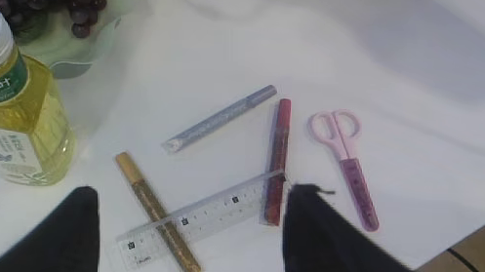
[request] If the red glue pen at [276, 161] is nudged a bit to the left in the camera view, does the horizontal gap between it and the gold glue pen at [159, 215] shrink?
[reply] yes
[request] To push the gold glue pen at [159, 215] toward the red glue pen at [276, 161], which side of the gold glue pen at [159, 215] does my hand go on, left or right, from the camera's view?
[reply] left
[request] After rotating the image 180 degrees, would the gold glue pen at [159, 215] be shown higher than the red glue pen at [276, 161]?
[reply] yes
